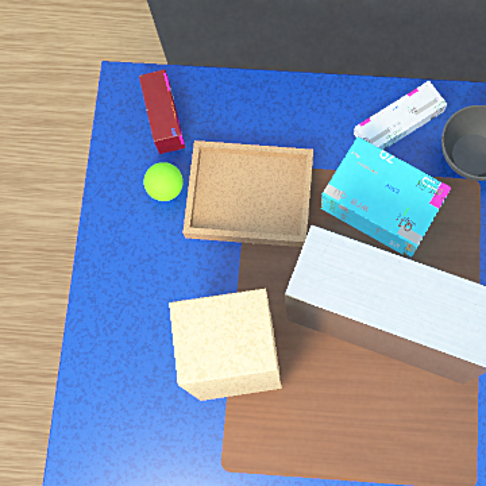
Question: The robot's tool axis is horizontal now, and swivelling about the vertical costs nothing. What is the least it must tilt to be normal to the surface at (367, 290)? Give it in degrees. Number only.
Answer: 90

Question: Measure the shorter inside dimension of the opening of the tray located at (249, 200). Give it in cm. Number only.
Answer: 10

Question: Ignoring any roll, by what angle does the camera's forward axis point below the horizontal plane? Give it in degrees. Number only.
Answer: 74

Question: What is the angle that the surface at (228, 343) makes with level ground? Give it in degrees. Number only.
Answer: 0

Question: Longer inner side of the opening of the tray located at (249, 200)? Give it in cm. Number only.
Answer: 12

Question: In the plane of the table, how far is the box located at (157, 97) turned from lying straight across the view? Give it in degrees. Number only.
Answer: 76

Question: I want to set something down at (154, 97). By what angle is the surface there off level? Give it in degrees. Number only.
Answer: 0

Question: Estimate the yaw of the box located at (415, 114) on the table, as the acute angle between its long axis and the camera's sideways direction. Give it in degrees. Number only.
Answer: 33

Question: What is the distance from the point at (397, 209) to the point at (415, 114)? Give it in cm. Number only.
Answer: 13

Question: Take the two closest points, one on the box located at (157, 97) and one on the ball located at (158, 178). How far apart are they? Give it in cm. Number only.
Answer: 2

